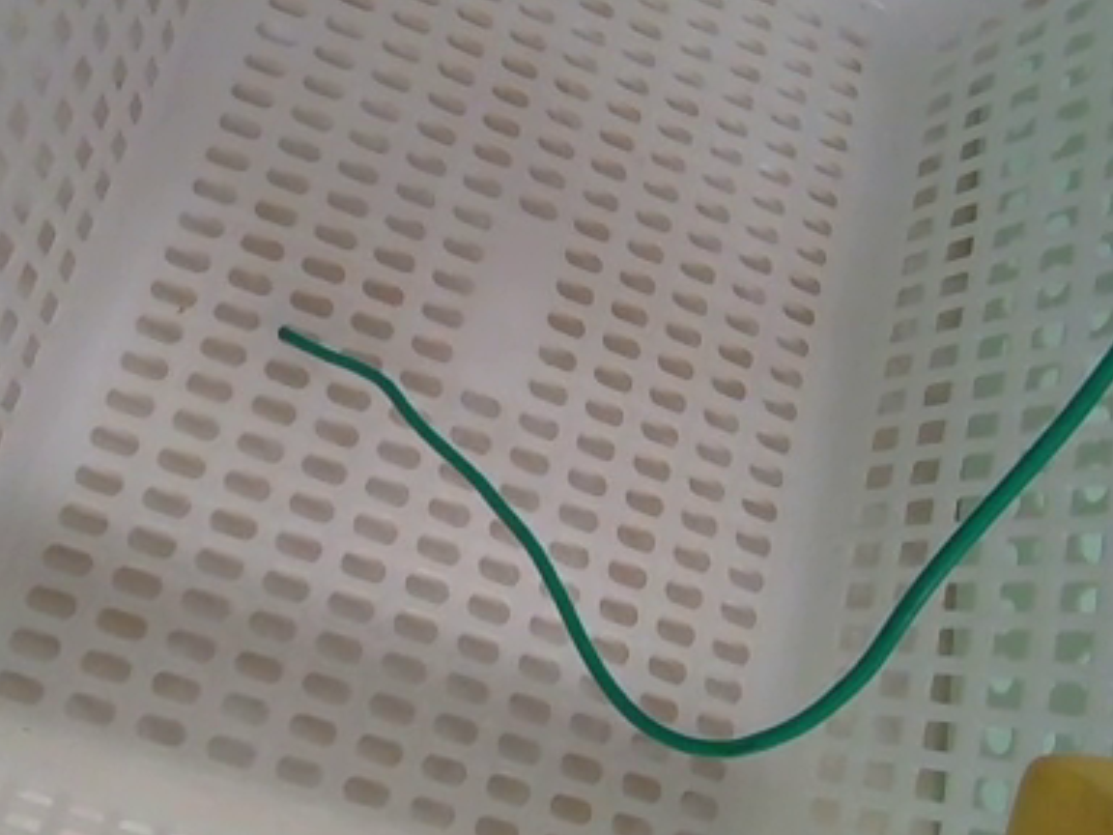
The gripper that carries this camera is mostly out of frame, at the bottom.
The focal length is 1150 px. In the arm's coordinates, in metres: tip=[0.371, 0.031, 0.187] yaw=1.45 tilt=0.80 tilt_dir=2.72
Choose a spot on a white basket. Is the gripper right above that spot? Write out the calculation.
White basket: at (679, 68)
Spot straight below the gripper: (215, 761)
Gap right in the image ≈ 0.119 m
Gap up in the image ≈ 0.188 m
Image right, in the arm's axes = (cos(yaw), sin(yaw)) = (cos(1.45), sin(1.45)) = (0.121, 0.993)
Image up, in the arm's axes = (-sin(yaw), cos(yaw)) = (-0.993, 0.121)
Move = gap right × image right + gap up × image up = 0.119 × (0.121, 0.993) + 0.188 × (-0.993, 0.121) = (-0.172, 0.141) m
Target = tip + move = (0.371, 0.031) + (-0.172, 0.141) = (0.199, 0.172) m
Distance to move = √((-0.172)² + 0.141²) = 0.222 m
Lined up (within 0.02 m)? 0.222 ≥ 0.02, so no
